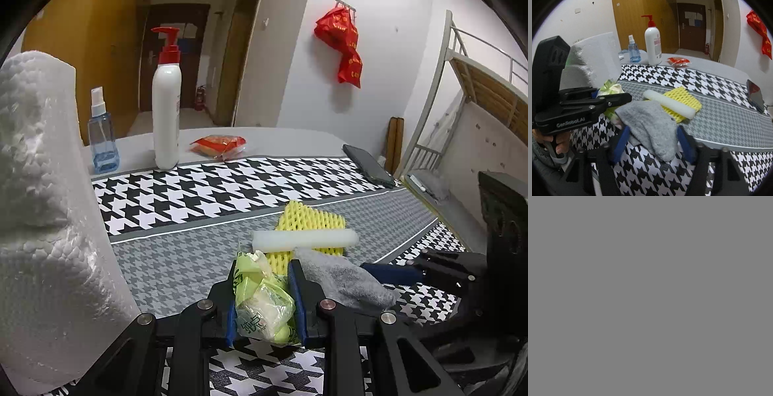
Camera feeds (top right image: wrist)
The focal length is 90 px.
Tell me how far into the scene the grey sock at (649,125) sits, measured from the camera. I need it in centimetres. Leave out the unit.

11

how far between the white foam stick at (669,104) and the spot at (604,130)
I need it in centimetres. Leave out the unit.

13

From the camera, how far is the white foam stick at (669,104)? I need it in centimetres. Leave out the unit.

16

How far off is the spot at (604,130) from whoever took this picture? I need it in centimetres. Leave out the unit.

16

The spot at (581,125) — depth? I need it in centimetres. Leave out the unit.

7

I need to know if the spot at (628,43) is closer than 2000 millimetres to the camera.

yes

